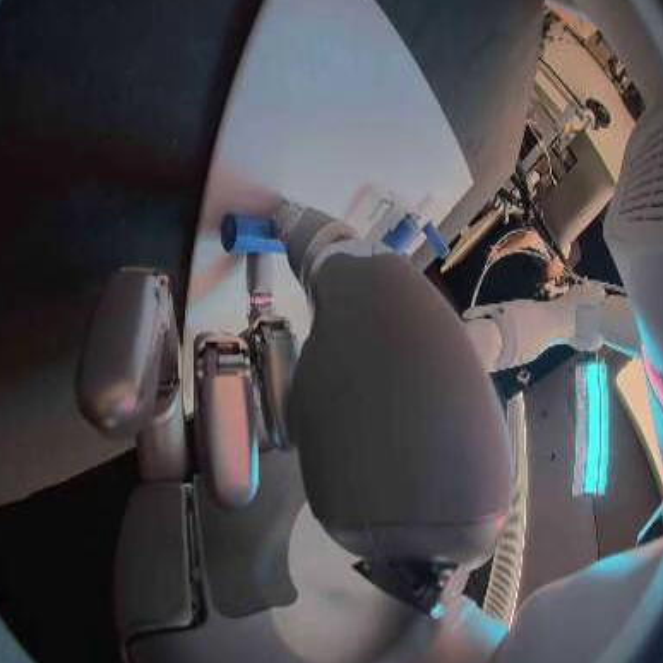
Input: How far from the camera would you say the board at (343,105) is?
Output: Measured from the camera, the board at (343,105) is 8.2 centimetres away.
Input: Could you estimate how much farther point (192,329) is from the camera than point (353,91)?
Output: The additional distance from the camera to point (192,329), beyond point (353,91), is 5.9 centimetres.
Input: I need to know which of point (223,72) and point (471,322) is farther from the camera.
Output: Looking at point (223,72) and point (471,322), the one further back is point (471,322).
